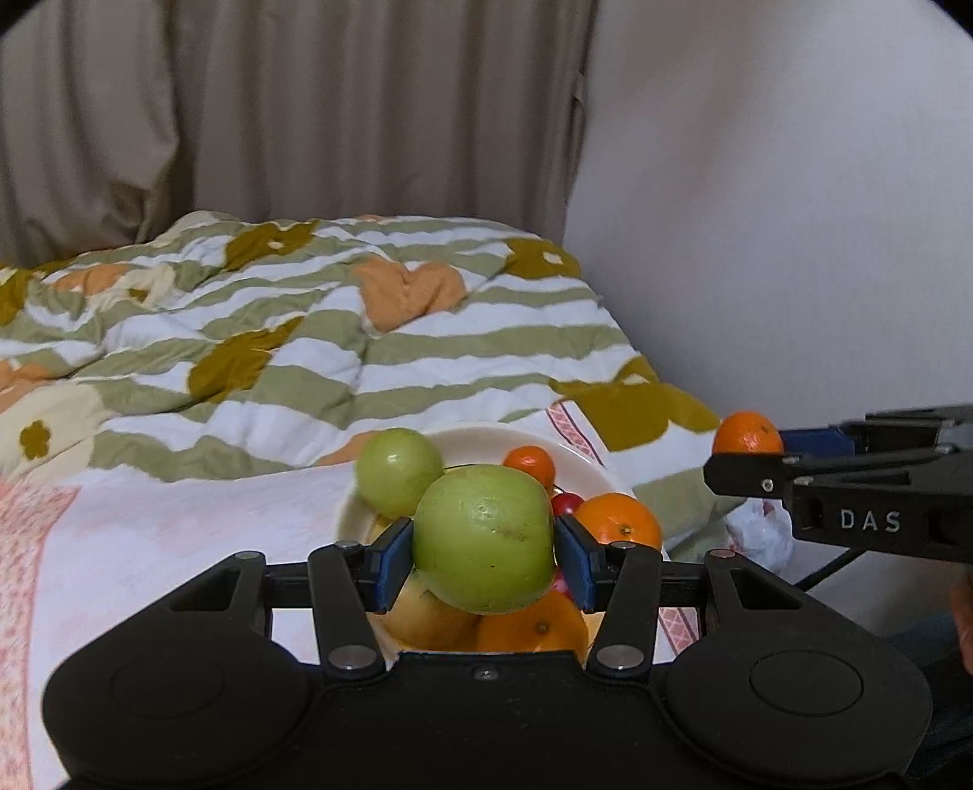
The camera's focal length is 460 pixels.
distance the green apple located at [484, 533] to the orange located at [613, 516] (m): 0.140
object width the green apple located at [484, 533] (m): 0.042
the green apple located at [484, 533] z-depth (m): 0.127
